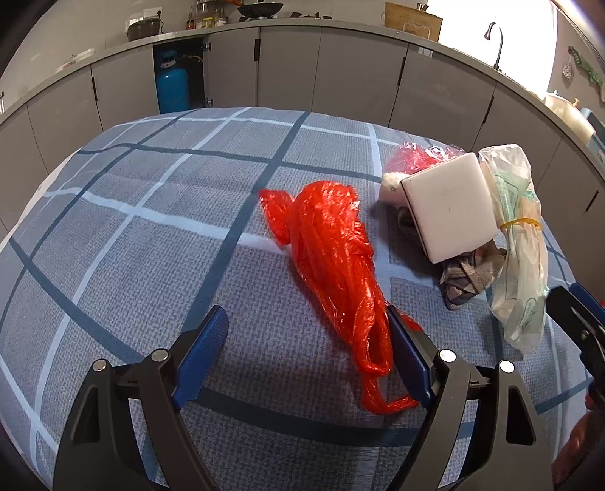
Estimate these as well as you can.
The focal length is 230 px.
The camera's distance to pixel column 208, row 243 is greater than its distance to the white foam block at column 450, row 208 by 4 centimetres.
From the viewpoint of this photo, the small crumpled grey wrapper at column 463, row 281 is 13 centimetres away.
Out of the crumpled red plastic bag at column 337, row 264 and pixel column 152, row 84, closest to the camera is the crumpled red plastic bag at column 337, row 264.
The photo places the worktop at column 132, row 234 at a depth of 15 centimetres.
The estimated depth of pixel column 315, row 338 from the camera is 12 centimetres.
A string stretched from the white foam block at column 450, row 208 to the crumpled red plastic bag at column 337, row 264 would measure 8 centimetres.
Comparing pixel column 231, row 230 and pixel column 485, row 186, the smaller distance from the camera belongs to pixel column 485, row 186.
